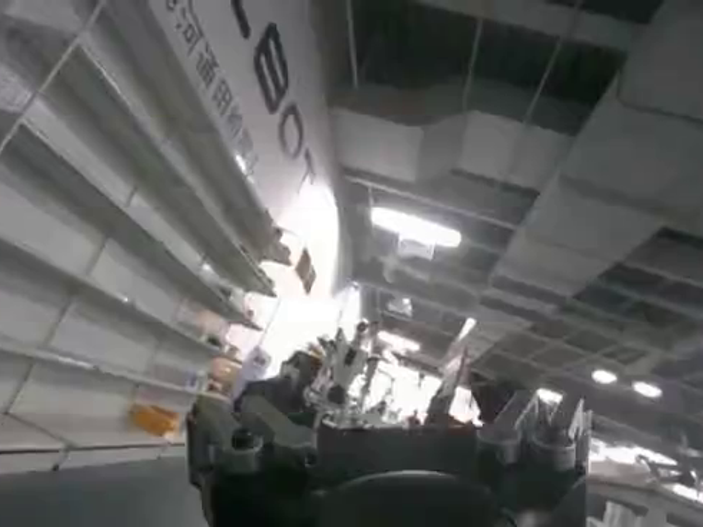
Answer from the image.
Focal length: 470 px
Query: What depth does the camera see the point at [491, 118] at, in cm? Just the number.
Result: 405.0
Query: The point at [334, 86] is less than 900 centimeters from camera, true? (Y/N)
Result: Y
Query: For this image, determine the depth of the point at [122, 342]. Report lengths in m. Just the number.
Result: 2.488
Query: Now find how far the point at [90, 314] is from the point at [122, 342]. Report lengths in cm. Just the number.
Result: 34.7
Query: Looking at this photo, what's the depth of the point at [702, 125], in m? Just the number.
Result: 2.685
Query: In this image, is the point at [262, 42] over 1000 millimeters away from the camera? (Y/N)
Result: Y
